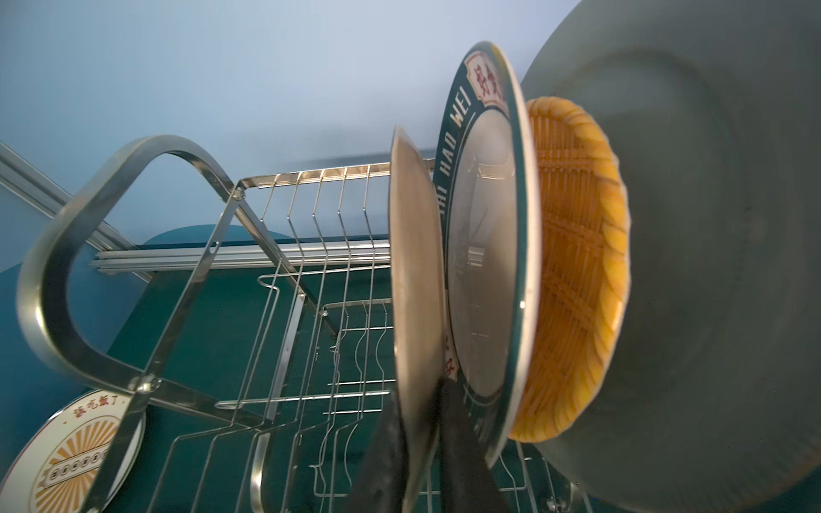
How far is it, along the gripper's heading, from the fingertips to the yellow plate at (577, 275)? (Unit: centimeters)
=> Approx. 3.2 cm
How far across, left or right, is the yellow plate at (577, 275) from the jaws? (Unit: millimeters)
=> Right by 67 mm
